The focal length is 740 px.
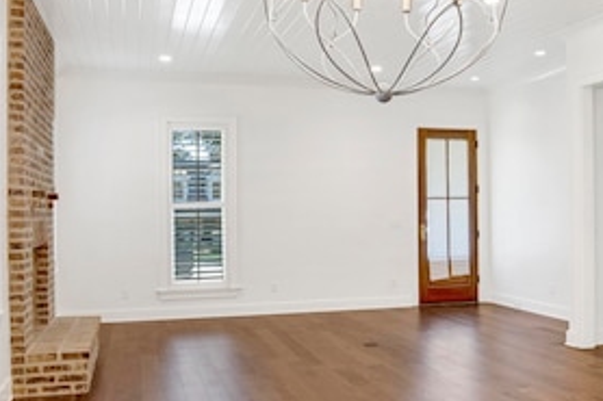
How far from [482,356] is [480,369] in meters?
0.51

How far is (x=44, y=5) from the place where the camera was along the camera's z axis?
5.88m

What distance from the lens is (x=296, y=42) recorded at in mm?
6745

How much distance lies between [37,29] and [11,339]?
2.38 metres

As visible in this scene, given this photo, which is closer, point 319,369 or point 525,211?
point 319,369

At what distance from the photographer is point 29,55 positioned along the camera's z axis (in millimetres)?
5492

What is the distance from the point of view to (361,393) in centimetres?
502

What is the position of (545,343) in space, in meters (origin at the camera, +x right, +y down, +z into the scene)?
(2.24, 1.31, 6.54)

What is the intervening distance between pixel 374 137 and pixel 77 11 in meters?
4.22

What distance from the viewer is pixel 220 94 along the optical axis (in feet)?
29.0

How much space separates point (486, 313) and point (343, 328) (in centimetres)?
194

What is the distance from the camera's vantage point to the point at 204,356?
21.2 feet

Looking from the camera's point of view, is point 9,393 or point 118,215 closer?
point 9,393

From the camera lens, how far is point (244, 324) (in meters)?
8.21

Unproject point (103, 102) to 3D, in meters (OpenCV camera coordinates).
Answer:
(-2.17, -1.09, 8.60)

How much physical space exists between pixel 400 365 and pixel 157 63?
166 inches

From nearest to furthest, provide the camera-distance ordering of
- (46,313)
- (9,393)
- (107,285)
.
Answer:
(9,393)
(46,313)
(107,285)

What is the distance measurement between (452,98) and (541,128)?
4.97 ft

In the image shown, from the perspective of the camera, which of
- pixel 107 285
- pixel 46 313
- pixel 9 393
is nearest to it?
pixel 9 393

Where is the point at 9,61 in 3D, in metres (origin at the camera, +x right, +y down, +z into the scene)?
(-1.91, -0.92, 5.21)

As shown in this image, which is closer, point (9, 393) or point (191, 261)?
point (9, 393)

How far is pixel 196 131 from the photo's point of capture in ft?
29.0

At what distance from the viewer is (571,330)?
20.9ft
